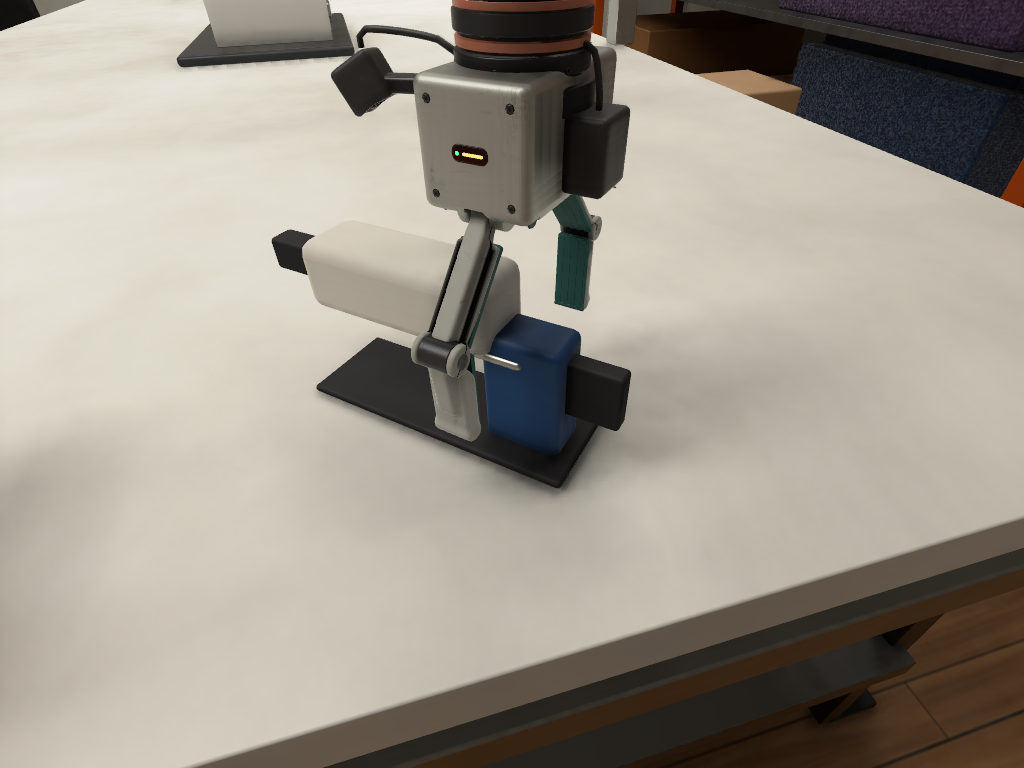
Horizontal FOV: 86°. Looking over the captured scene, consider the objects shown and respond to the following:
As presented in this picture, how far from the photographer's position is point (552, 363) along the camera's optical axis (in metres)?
0.315

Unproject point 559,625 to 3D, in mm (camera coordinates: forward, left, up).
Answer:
(287, -25, -126)

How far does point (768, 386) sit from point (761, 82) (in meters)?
1.805

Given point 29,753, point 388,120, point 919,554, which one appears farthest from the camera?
point 388,120

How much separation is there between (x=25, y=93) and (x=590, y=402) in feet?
5.125

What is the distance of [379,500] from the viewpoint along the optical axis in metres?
0.350

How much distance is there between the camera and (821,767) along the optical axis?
3.118 ft

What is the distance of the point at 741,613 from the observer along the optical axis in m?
0.305

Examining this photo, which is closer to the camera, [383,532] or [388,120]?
[383,532]

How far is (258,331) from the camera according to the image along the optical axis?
495 mm

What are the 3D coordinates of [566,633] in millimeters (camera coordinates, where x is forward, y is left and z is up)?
(283, -28, -129)

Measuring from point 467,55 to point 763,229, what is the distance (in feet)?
1.665

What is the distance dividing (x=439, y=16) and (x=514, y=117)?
2209 mm

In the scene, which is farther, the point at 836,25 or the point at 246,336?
the point at 836,25

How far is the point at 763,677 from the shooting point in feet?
2.688

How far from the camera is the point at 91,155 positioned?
2.878 feet

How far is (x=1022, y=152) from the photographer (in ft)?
5.317

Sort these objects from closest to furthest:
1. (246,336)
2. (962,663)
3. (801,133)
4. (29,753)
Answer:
(29,753) < (246,336) < (801,133) < (962,663)

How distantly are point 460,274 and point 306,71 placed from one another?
1.364 m

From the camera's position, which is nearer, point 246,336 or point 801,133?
point 246,336

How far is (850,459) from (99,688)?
1.484ft

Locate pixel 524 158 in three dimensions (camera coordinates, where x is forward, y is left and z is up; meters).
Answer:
(0.232, -0.005, 0.096)

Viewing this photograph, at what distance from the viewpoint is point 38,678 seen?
10.65 inches
